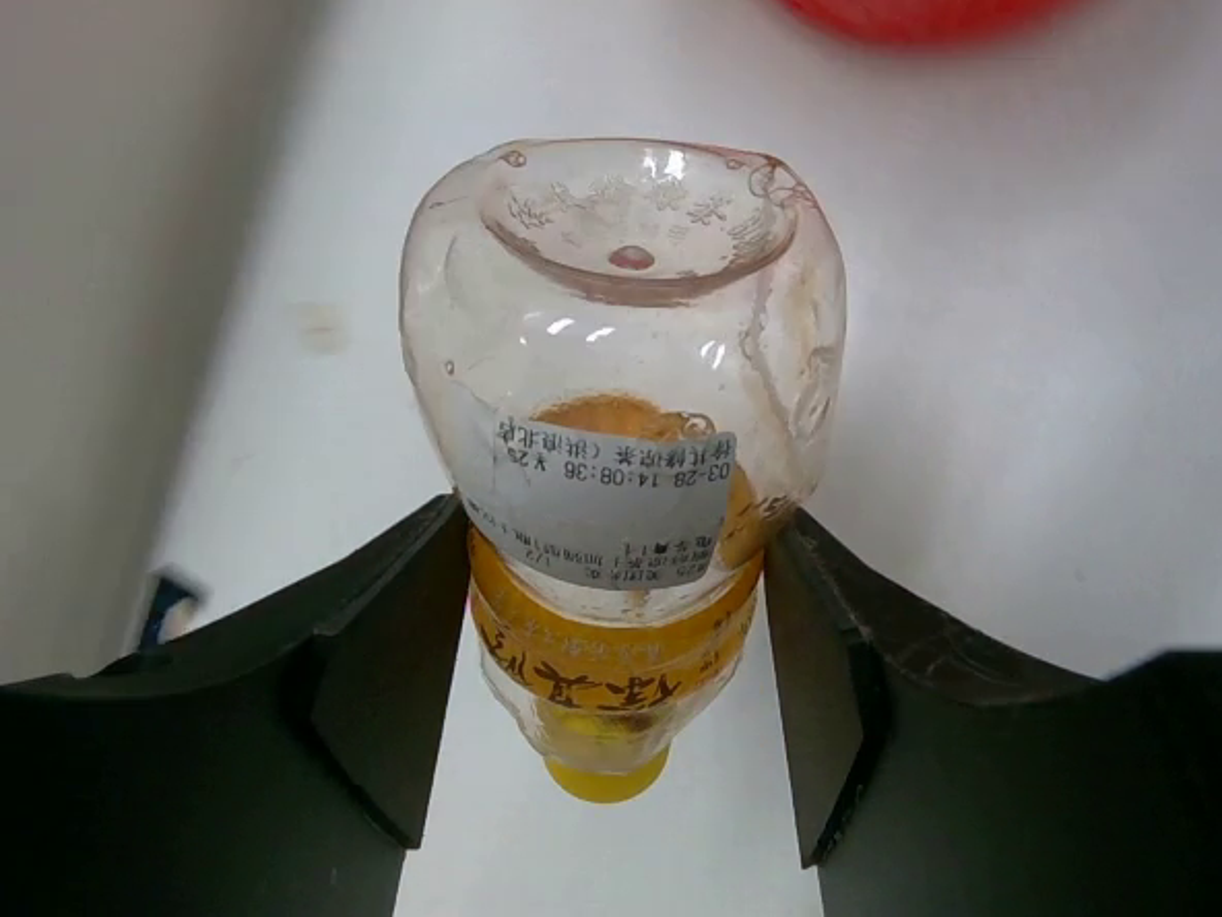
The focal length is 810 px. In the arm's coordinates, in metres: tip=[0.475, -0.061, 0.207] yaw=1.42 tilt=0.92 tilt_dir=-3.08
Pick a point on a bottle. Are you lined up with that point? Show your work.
Bottle: pixel (622, 383)
Where the gripper would land if lowered vertically: (615, 520)
Offset right in the image ≈ 0.014 m
Offset up in the image ≈ 0.023 m
Image right, in the arm's axes = (cos(yaw), sin(yaw)) = (cos(1.42), sin(1.42)) = (0.150, 0.989)
Image up, in the arm's axes = (-sin(yaw), cos(yaw)) = (-0.989, 0.150)
Move = offset right · image right + offset up · image up = 0.014 · (0.150, 0.989) + 0.023 · (-0.989, 0.150) = (-0.021, 0.017) m
Goal = tip + move = (0.475, -0.061) + (-0.021, 0.017) = (0.454, -0.044) m
Length of the move = √((-0.021)² + 0.017²) = 0.027 m
Lined up (within 0.02 m)? 0.027 ≥ 0.02, so no
